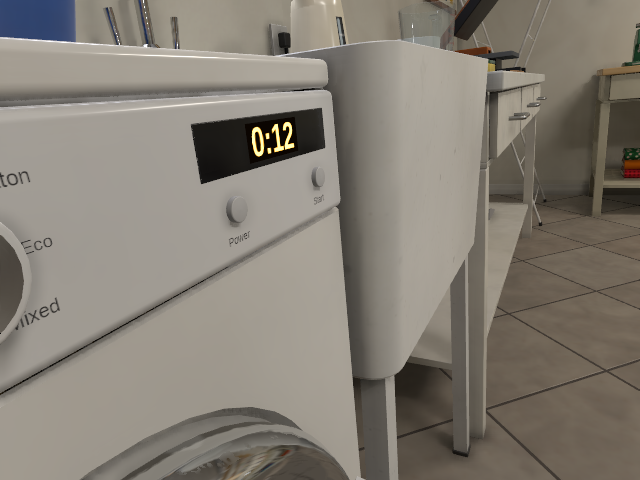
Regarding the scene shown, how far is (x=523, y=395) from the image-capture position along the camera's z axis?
124.3 cm

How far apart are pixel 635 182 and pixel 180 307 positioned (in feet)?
10.225

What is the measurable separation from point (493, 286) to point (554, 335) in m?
0.275

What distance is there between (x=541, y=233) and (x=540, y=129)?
1112mm

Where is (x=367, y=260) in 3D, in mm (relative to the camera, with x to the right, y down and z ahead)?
(46, 20, 443)

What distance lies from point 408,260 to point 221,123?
0.281m

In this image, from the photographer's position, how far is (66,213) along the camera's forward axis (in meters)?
0.180

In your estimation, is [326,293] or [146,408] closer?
[146,408]

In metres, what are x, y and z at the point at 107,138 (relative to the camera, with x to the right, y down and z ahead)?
(-0.091, -0.043, 0.194)

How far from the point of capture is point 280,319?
0.332 m

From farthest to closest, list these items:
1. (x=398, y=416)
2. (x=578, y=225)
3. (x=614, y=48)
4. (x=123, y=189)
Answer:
(x=614, y=48) > (x=578, y=225) > (x=398, y=416) > (x=123, y=189)

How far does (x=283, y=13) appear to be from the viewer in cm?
131.9

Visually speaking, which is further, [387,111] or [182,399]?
[387,111]

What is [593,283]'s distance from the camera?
1.866 metres

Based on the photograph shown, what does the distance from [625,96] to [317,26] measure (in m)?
2.228

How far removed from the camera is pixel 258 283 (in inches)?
12.02

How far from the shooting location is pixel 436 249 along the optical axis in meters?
0.594

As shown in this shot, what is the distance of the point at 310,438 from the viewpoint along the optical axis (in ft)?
1.058

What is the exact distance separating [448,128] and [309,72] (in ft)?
0.949

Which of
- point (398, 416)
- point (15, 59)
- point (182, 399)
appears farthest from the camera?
point (398, 416)

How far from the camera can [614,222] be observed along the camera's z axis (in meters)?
2.600

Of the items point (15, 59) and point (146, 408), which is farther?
point (146, 408)

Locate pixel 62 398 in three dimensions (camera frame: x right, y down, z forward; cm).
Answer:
(-10.6, 6.5, 18.7)
